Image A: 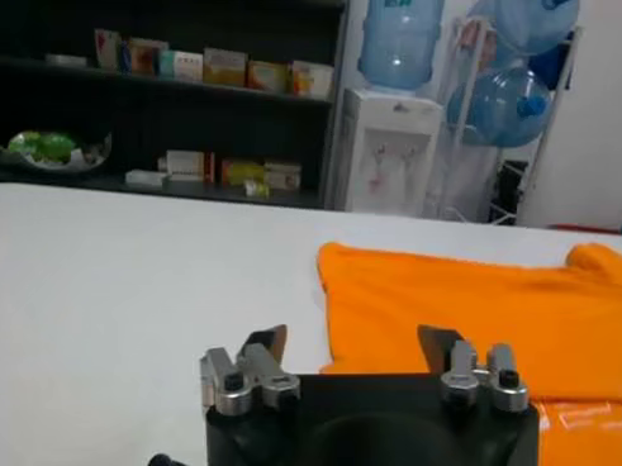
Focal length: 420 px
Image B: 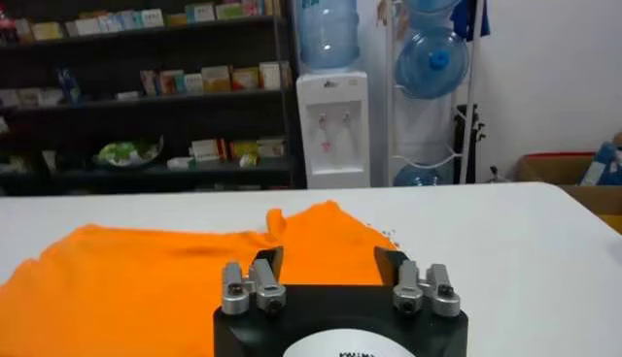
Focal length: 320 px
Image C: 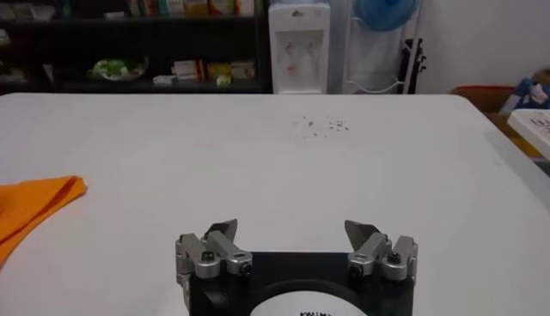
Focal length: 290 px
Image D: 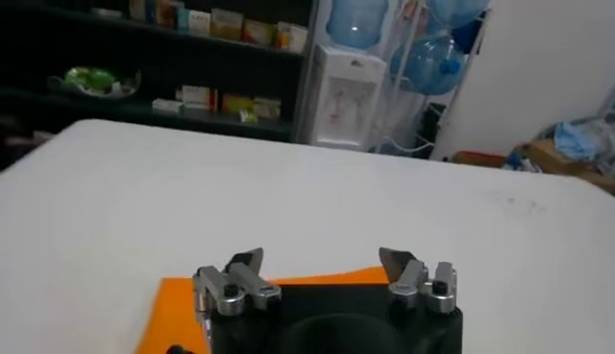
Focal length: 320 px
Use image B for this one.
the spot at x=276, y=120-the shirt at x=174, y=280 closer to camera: The shirt at x=174, y=280.
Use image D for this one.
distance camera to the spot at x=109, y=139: 2 feet.
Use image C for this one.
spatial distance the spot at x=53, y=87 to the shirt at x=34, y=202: 6 feet.
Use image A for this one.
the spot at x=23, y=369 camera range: 1 foot.
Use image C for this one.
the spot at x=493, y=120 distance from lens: 5 feet.
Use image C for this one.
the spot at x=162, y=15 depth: 5 feet.
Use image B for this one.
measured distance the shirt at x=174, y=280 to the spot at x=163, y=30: 5 feet.
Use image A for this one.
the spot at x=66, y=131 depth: 5 feet.
